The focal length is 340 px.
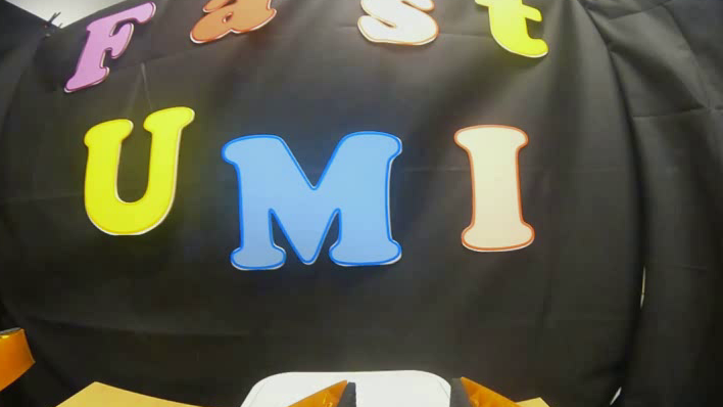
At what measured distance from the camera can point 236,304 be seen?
0.58 meters

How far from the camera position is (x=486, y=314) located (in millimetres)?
608

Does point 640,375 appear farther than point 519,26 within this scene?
No

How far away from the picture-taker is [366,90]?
2.091 feet

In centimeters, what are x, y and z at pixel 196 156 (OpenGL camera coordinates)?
(-33.6, 11.6, -60.1)

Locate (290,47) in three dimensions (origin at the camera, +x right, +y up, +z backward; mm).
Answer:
(-167, 393, -639)

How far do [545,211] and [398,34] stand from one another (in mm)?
557

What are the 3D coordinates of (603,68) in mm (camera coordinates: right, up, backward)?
(602, 440, -618)

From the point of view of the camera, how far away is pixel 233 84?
622 mm

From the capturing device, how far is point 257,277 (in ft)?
1.95

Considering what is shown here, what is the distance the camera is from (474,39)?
65.5 centimetres

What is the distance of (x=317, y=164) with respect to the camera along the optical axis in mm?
619

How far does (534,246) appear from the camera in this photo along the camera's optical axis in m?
0.62

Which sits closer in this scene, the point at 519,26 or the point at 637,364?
the point at 637,364

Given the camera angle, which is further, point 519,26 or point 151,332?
point 519,26

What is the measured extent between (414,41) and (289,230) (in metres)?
0.53

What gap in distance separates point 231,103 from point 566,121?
73.9 cm

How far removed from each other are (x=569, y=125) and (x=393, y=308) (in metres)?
0.62

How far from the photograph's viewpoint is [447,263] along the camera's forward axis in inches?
24.24

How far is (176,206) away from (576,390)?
103.5cm

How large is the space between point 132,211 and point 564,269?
3.087 ft
